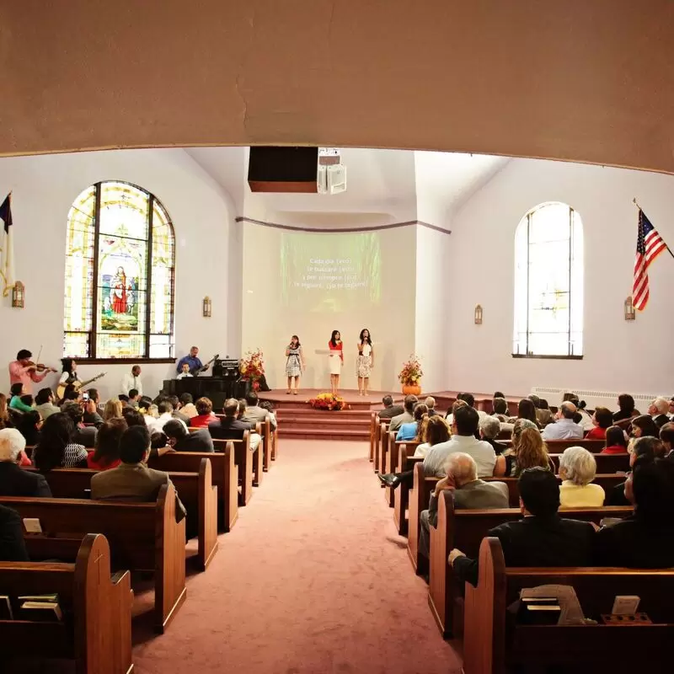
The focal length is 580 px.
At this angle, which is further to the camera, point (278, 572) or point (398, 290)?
point (398, 290)

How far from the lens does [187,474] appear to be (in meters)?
3.96

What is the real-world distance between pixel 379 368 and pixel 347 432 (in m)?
3.80

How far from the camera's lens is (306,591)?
3.58m

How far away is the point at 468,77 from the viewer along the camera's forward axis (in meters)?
2.30

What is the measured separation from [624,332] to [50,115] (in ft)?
33.6

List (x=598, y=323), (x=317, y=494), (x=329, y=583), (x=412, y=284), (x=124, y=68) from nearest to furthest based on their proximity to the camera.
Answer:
(x=124, y=68) → (x=329, y=583) → (x=317, y=494) → (x=598, y=323) → (x=412, y=284)

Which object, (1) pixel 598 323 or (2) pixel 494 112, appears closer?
(2) pixel 494 112

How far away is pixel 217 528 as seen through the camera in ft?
15.4

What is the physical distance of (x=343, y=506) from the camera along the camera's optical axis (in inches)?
218

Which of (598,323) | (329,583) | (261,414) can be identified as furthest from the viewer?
(598,323)

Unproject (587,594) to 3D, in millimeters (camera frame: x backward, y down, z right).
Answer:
(-2100, 925, 901)

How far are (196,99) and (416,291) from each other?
1081 centimetres

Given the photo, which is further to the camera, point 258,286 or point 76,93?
point 258,286

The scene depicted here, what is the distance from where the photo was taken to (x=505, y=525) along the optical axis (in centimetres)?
239

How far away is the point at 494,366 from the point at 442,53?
35.6 feet

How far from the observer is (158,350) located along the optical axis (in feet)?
38.1

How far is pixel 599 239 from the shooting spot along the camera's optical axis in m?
10.8

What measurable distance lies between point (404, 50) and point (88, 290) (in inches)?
379

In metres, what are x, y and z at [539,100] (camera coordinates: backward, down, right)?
(-2.37, -0.96, 0.82)

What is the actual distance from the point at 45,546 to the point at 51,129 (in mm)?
1866

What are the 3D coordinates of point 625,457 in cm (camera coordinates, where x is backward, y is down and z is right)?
(-455, 94, 225)

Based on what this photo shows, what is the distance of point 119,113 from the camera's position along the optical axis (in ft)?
7.93
